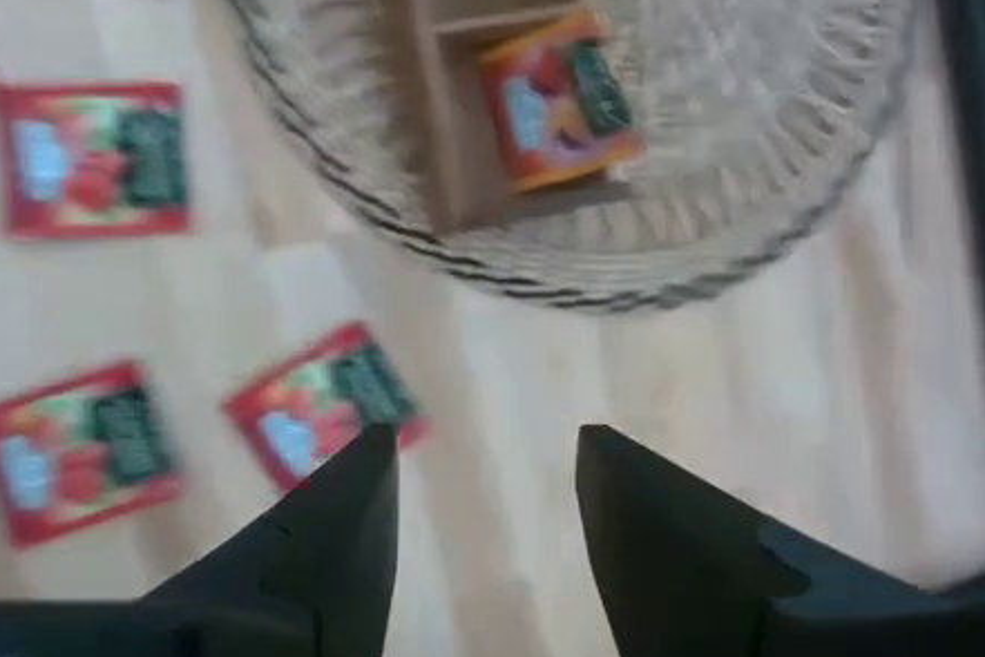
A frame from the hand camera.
(1) Were the basket located at (753, 164) exchanged with an item placed at the very middle of the picture, in which direction, right or left, would the basket located at (753, 164) be carried?
1) right 2) left
Solution: 2
(2) Is the basket located at (753, 164) closer to the left or right edge of the photo?
1) left 2) right
Solution: 2
